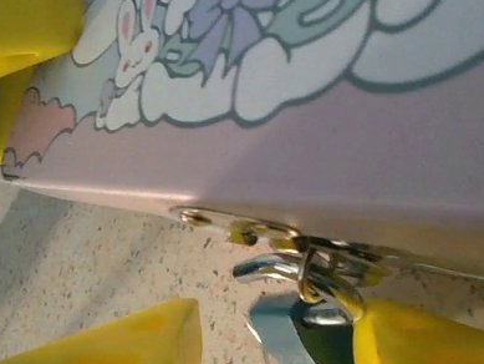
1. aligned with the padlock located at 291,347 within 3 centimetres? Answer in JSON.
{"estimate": true}
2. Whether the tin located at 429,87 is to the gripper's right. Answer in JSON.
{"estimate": true}
